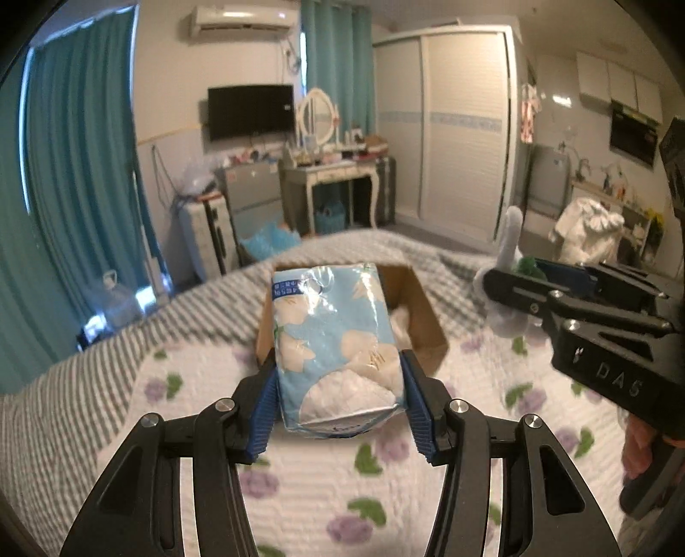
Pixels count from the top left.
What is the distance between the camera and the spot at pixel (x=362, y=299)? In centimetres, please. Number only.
11.0
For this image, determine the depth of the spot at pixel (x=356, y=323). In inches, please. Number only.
4.1
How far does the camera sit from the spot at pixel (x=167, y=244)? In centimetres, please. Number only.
168.4
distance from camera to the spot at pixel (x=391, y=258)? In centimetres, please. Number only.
59.7
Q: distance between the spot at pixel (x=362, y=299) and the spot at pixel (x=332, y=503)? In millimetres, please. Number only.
252
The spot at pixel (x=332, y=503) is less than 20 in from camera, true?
Yes
